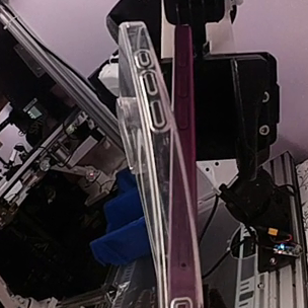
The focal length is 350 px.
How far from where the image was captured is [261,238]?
0.597 meters

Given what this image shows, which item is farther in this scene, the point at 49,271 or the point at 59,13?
the point at 49,271

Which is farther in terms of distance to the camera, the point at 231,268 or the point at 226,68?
the point at 231,268

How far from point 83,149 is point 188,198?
2.794ft

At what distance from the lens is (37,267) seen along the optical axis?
295.0cm

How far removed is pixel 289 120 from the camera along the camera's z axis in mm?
722

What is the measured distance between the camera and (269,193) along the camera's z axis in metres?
0.553

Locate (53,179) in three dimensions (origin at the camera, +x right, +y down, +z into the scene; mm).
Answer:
(-1088, 286, 3629)

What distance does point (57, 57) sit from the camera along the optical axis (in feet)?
2.496

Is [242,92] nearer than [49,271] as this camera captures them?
Yes

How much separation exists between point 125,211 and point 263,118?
81.0cm

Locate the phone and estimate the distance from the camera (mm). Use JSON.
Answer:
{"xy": [183, 189], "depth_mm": 97}

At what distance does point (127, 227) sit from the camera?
81.4 centimetres

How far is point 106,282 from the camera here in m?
0.915

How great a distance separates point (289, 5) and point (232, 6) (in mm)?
475

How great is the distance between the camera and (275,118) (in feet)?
0.741

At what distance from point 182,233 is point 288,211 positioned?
585 millimetres

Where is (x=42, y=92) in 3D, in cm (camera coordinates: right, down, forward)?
(-30.5, -16.2, 89.5)
